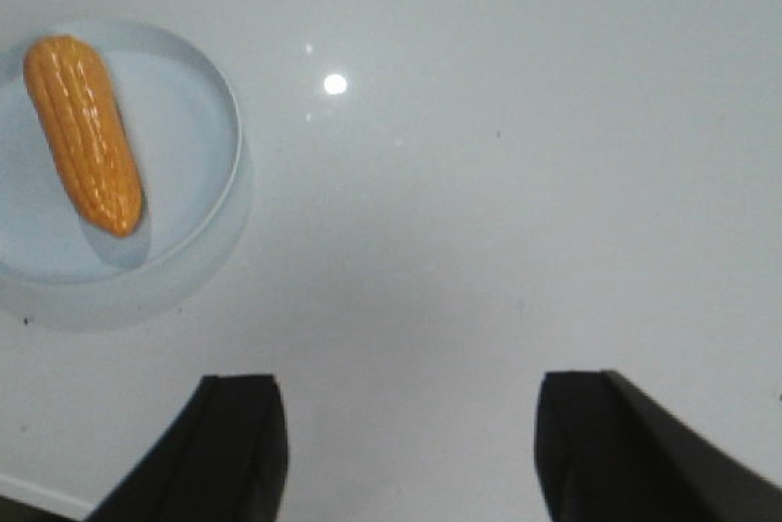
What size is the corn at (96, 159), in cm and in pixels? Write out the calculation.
Physical size: about 12.7 cm
Endpoints: (51, 36), (124, 235)
Size in pixels = sqrt((124 - 51)^2 + (235 - 36)^2) = 212 px
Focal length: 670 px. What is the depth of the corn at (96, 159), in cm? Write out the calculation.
Distance = focal length * physical size / size in pixels = 670 * 12.7 / 212 = 40.1 cm
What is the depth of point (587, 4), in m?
0.46
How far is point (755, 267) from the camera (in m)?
0.40
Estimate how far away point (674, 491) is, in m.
0.08
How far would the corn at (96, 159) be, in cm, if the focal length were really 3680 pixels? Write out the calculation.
Distance = focal length * physical size / size in pixels = 3680 * 12.7 / 212 = 220.5 cm
